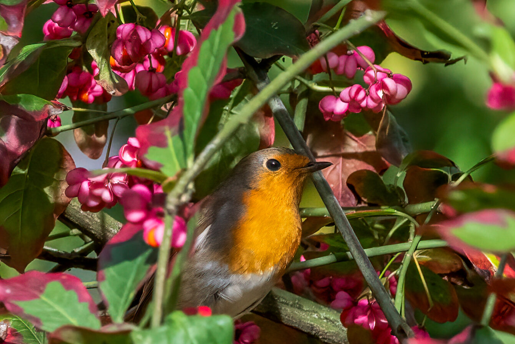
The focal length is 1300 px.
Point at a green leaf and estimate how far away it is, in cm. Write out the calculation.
Pixel: (26, 201)
Edges: (4, 249), (56, 139)
Span in pixels = sqrt((56 - 4)**2 + (249 - 139)**2) = 122 px
Actual span ~ 5.5 cm
Distance from the camera = focal length * actual span / span in pixels = 1300 * 5.5 / 122 = 58.6 cm
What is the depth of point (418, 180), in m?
0.623
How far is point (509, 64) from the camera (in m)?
0.357
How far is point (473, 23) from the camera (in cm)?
35.4
